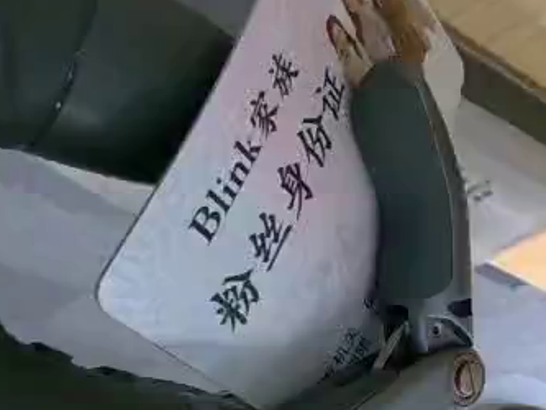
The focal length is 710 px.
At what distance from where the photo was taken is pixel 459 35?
166 mm

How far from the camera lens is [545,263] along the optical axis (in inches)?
10.10

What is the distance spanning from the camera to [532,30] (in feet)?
0.531

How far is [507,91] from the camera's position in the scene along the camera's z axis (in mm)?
165

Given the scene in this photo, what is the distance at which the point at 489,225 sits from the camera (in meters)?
0.177

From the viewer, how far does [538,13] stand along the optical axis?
0.519 feet

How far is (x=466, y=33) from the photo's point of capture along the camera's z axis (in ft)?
0.548

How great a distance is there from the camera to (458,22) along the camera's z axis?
16.5 centimetres

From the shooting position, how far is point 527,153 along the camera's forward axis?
16.1 cm
